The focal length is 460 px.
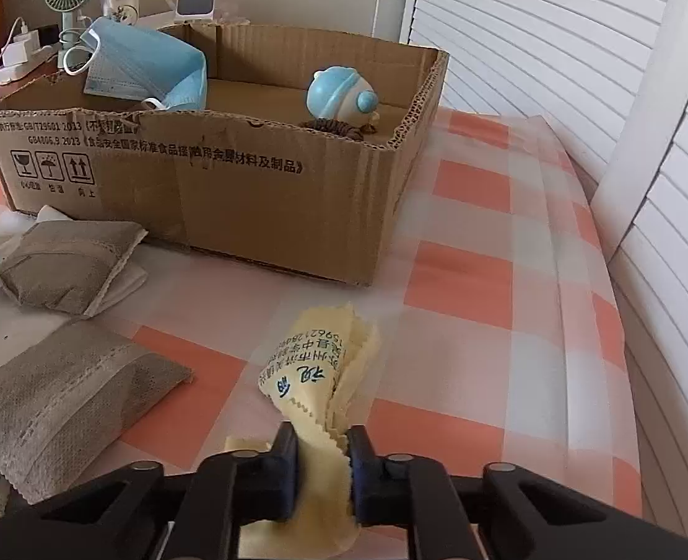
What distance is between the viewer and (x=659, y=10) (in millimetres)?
277

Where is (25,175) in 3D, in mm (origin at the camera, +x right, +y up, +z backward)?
(-194, 70, -231)

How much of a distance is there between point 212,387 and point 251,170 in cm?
9.4

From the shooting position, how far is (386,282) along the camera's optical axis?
9.33 inches

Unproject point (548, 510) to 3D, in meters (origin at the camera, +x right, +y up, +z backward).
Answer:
(0.039, -0.042, -0.073)

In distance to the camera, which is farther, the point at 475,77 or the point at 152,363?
the point at 475,77

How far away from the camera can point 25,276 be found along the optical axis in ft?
0.63

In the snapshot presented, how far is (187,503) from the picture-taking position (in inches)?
2.74

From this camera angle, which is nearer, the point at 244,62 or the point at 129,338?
the point at 129,338

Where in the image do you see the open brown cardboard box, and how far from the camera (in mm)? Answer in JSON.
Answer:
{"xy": [239, 201], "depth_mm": 208}

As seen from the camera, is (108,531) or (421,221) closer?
(108,531)

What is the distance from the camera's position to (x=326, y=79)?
31.2 cm

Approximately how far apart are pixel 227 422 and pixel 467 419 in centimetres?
9.7

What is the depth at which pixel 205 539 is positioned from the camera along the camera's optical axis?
5.9cm

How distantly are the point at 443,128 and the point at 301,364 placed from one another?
1.023 ft

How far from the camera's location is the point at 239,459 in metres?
0.09

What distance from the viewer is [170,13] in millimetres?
796

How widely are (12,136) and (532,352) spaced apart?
1.023 feet
